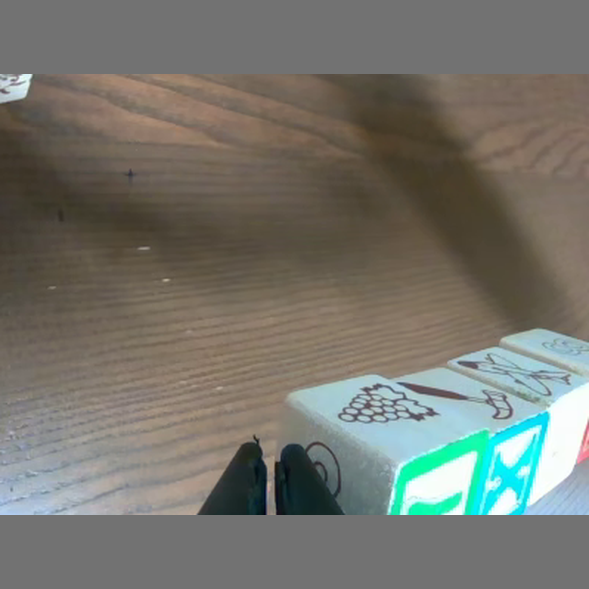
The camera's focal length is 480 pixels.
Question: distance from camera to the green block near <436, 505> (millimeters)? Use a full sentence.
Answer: The picture puts the green block near <436, 505> at a depth of 89mm.

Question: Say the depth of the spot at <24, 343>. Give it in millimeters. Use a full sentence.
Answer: From the lens, the spot at <24, 343> is about 183mm away.

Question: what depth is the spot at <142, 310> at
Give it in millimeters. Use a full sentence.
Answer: The camera is separated from the spot at <142, 310> by 215mm.

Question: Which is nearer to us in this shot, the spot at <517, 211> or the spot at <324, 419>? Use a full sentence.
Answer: In the comparison between the spot at <517, 211> and the spot at <324, 419>, the closer to the camera is the spot at <324, 419>.

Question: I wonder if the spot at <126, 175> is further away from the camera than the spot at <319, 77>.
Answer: No

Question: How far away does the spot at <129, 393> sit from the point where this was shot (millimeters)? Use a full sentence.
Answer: The distance between the lens and the spot at <129, 393> is 207mm.

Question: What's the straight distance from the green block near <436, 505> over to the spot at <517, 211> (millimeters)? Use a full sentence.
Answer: The straight-line distance between the green block near <436, 505> and the spot at <517, 211> is 425mm.

